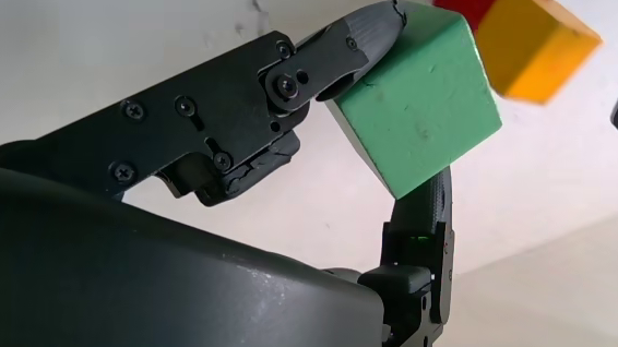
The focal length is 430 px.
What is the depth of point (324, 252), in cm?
52.8
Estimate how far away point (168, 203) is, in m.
0.354
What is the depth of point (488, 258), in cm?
74.8
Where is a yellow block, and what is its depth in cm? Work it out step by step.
Pixel: (533, 44)
Edges: (487, 14), (567, 79)
Span in pixels = sqrt((567 - 487)**2 + (79 - 14)**2) = 103 px
Actual span ~ 5.9 cm
Distance from the camera = focal length * actual span / span in pixels = 430 * 5.9 / 103 = 24.6 cm
